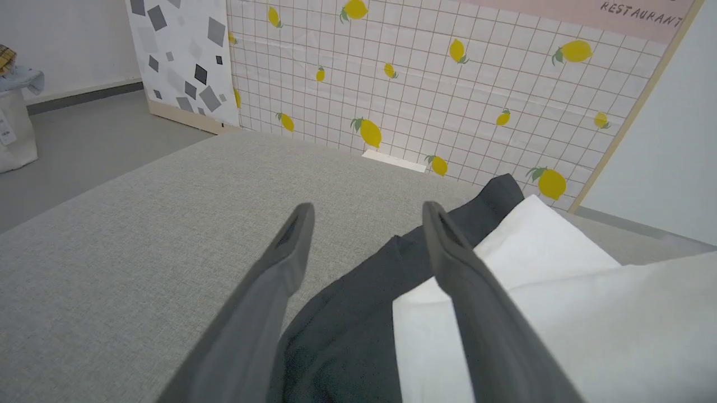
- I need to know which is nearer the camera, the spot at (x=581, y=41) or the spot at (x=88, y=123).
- Checking the spot at (x=581, y=41) against the spot at (x=88, y=123), the one with less depth is the spot at (x=581, y=41).
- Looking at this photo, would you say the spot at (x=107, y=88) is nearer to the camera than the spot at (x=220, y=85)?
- no
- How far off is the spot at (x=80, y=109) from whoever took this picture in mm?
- Relative to the camera, the spot at (x=80, y=109) sits at a depth of 1289 mm.
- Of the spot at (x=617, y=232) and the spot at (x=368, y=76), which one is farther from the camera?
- Between the spot at (x=368, y=76) and the spot at (x=617, y=232), the one lying at greater depth is the spot at (x=368, y=76).
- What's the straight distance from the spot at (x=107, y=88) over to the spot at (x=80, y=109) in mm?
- Going straight from the spot at (x=107, y=88) to the spot at (x=80, y=109) covers 195 mm.
